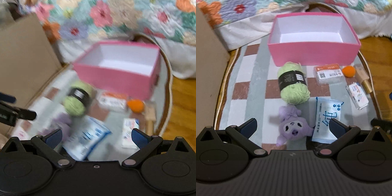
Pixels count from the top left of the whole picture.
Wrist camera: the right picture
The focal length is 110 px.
Prompt: I want to know how far the small white packet at x=358, y=95 is from the flowered quilt at x=245, y=12. Measure in centimetres.
Response: about 54.2 cm

Prompt: From the camera, how far is the purple plush toy at x=292, y=128? Measure in centimetres.
Response: about 26.7 cm

Prompt: The empty pink box at x=313, y=52 to the orange ball at x=349, y=71, how far? Measure in centimetres.
Response: about 13.1 cm

Prompt: The green yarn ball at x=293, y=86 further away than the checked mat at x=254, y=93? Reply YES or NO.
Response: NO

Prompt: How far away does the flowered quilt at x=245, y=12 sit from the point where this was shot? Measure in centimetres.
Response: about 34.6 cm

Prompt: How far does the camera sit from the beige bottle at x=363, y=76? Measure in centimetres.
Response: about 31.1 cm

Prompt: The orange ball at x=349, y=71: more than 70 cm from the lens or not? Reply YES or NO.
Response: NO

Prompt: Which is further off, the surface at x=262, y=95 or the surface at x=261, y=142?
Response: the surface at x=262, y=95

